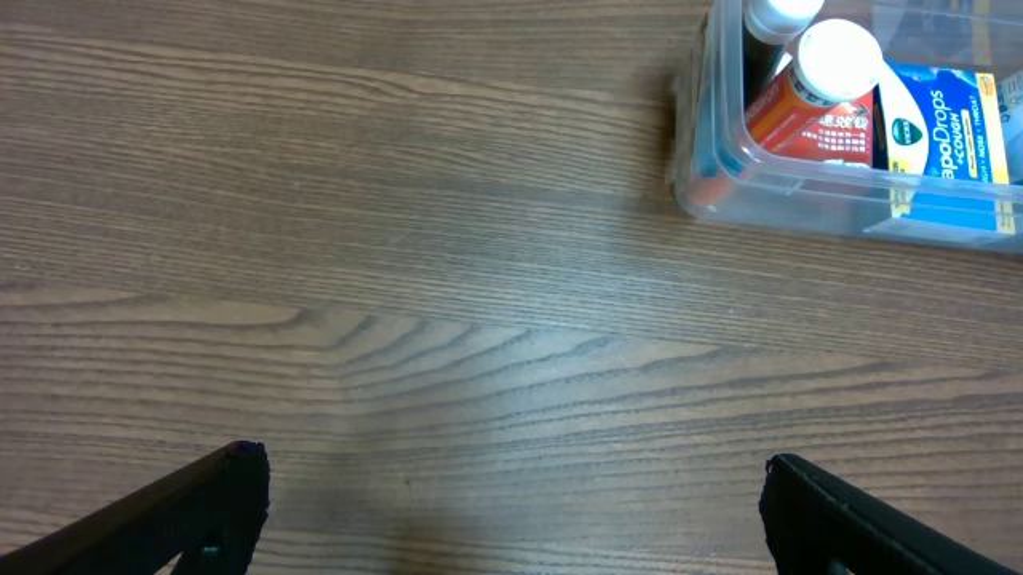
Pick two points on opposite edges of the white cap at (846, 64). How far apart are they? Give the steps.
True size ≈ 3.4 cm
Endpoints: (799, 41), (878, 80)
Apparent size = √((878 - 799)² + (80 - 41)²) = 88 px
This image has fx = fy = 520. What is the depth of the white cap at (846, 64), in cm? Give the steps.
Depth = focal length · true size / apparent size = 520 · 3.4 / 88 = 20.1 cm
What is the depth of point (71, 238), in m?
0.30
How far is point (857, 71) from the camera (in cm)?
20.3
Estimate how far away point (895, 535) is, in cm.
6.5
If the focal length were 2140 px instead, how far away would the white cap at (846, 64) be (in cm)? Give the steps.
Depth = focal length · true size / apparent size = 2140 · 3.4 / 88 = 82.7 cm
